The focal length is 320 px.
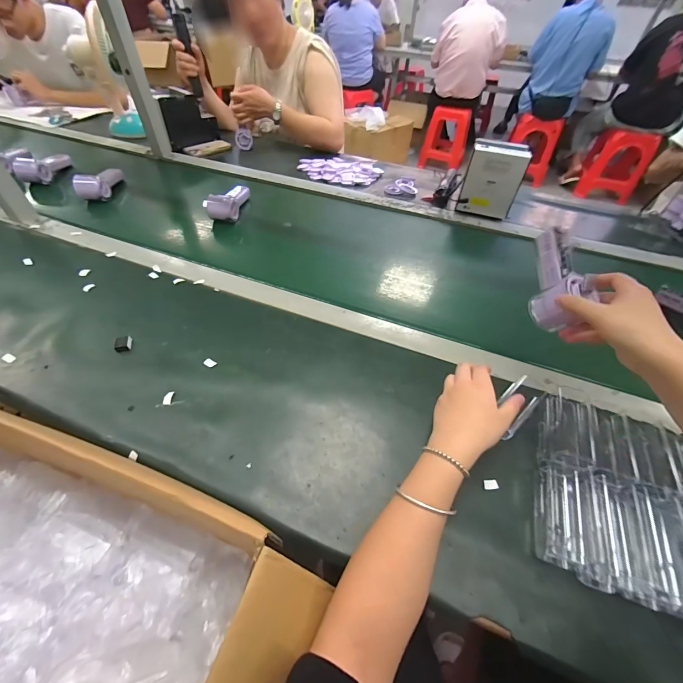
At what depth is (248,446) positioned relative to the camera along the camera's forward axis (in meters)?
0.41

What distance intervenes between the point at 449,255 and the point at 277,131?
844mm

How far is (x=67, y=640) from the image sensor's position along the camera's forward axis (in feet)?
1.10

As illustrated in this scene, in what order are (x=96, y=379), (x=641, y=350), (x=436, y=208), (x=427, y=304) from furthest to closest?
(x=436, y=208)
(x=427, y=304)
(x=96, y=379)
(x=641, y=350)

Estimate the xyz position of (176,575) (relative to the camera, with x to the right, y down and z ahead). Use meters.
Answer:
(-0.204, 0.290, 0.390)

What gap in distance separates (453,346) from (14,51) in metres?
2.08

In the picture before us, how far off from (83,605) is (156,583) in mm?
75

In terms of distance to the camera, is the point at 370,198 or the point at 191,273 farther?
the point at 370,198

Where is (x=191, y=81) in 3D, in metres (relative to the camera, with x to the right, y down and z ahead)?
(-0.482, -0.839, 1.017)

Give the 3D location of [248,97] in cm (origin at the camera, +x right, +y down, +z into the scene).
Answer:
(-28.4, -74.9, 96.8)

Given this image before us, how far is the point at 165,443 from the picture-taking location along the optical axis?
0.42m

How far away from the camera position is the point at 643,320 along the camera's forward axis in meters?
0.32

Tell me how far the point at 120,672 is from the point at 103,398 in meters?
0.31

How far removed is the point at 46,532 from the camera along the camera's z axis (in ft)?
1.30

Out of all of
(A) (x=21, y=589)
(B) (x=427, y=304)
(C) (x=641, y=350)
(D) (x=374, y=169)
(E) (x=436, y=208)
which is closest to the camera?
(C) (x=641, y=350)

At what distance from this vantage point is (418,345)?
0.54 metres

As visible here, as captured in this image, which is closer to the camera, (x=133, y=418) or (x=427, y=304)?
(x=133, y=418)

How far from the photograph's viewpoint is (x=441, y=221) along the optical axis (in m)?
0.81

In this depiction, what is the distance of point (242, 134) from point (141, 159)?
1.079 ft

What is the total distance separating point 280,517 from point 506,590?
250 mm

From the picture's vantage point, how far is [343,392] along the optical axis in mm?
468

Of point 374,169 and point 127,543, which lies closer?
point 127,543

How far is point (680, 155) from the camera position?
877 mm
